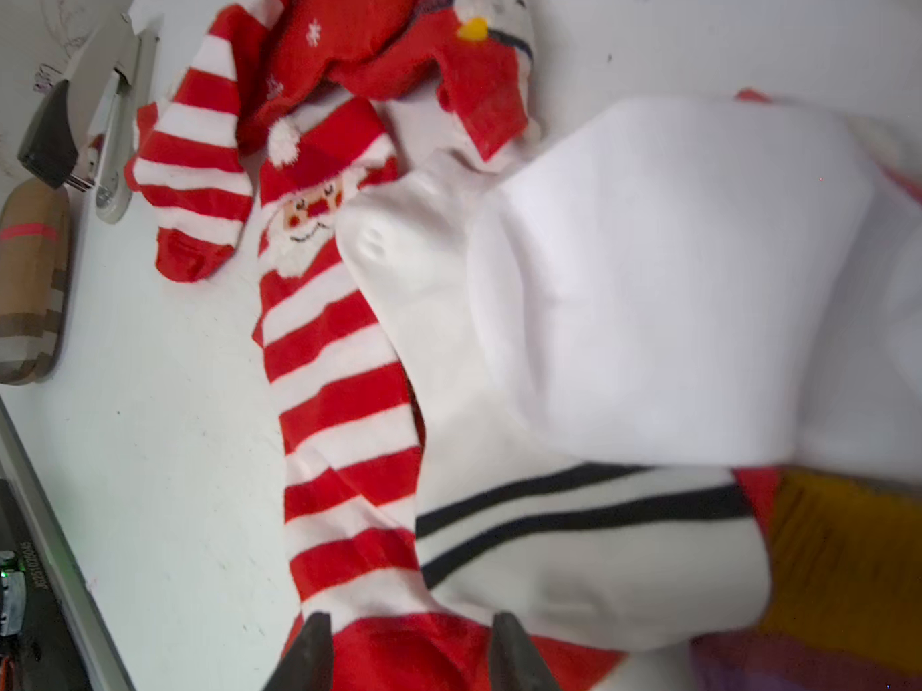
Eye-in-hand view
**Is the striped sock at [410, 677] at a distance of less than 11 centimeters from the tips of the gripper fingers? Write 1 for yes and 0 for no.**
1

